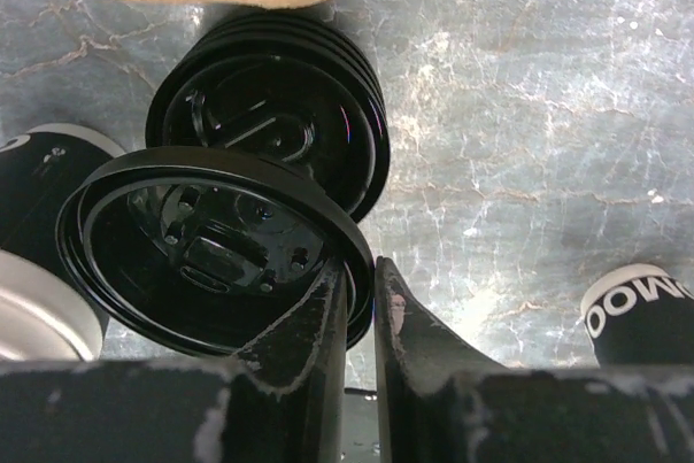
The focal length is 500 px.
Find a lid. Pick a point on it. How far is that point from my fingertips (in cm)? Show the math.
Where the fingertips would meet: at (359, 267), depth ≈ 14.9 cm
Lid: at (201, 231), depth ≈ 15.7 cm
Ahead = object depth - fingertip depth = 15.7 - 14.9 = 0.8 cm
Right of the fingertips ≈ -5.0 cm
Down from the fingertips ≈ -1.0 cm
Straight-line distance = √(ahead² + right² + down²) = √(0.8² + (-5.0)² + (-1.0)²) = 5.2 cm
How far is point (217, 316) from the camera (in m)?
0.175
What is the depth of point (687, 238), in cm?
30.6
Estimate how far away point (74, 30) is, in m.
0.206
